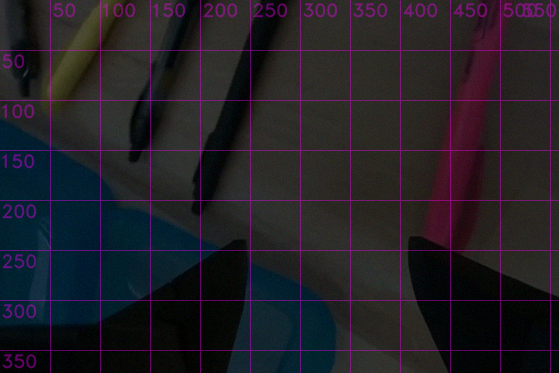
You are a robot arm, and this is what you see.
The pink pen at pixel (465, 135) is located 6 cm from the end effector's fingertips.
